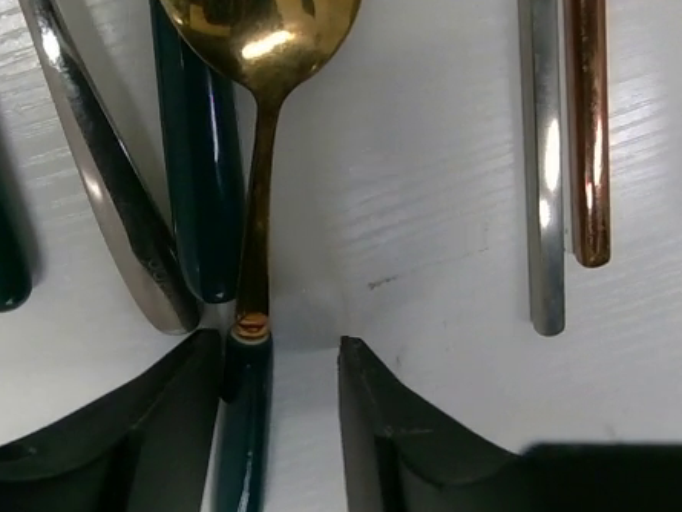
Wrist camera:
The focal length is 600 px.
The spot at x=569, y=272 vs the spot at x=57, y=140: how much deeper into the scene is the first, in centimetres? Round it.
4 centimeters
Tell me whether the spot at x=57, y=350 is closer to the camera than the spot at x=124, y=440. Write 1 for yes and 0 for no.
0
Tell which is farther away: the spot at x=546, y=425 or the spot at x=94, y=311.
the spot at x=546, y=425
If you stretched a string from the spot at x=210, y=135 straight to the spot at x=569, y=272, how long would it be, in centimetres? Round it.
10 centimeters
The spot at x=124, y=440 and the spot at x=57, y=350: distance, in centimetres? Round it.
8 centimeters
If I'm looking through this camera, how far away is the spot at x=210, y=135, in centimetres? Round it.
11 centimeters
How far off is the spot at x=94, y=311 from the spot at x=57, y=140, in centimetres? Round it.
4 centimeters
